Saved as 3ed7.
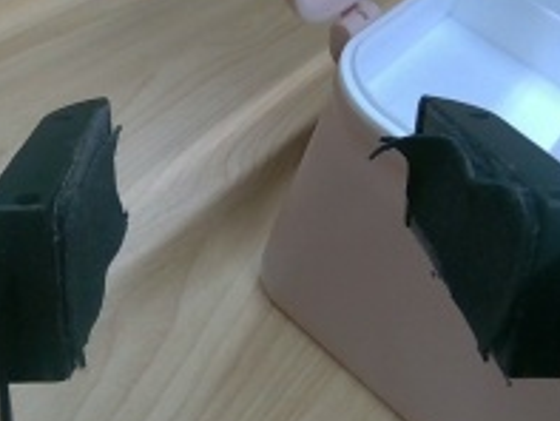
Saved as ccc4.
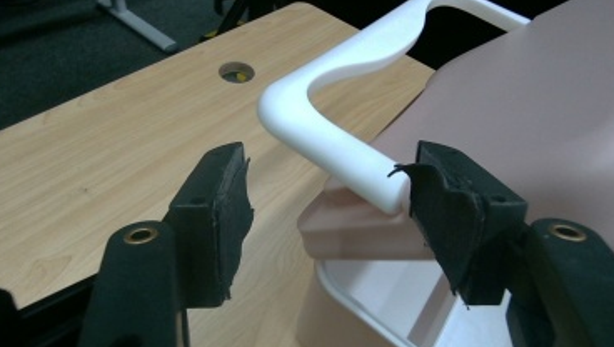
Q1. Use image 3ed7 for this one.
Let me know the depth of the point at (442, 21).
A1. 0.246 metres

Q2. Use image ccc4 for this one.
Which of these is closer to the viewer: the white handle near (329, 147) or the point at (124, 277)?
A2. the point at (124, 277)

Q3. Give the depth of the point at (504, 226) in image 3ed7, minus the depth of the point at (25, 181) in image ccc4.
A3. -0.265 metres

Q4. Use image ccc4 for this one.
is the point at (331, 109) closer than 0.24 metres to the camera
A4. no

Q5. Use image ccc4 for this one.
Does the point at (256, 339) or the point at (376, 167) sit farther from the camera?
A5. the point at (256, 339)

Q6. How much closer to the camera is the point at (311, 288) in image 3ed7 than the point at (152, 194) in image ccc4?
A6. 0.106 metres

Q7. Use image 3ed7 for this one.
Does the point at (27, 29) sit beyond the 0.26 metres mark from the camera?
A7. yes

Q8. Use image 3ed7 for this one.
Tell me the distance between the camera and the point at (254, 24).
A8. 0.392 metres

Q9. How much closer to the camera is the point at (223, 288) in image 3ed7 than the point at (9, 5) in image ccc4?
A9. 1.320 metres

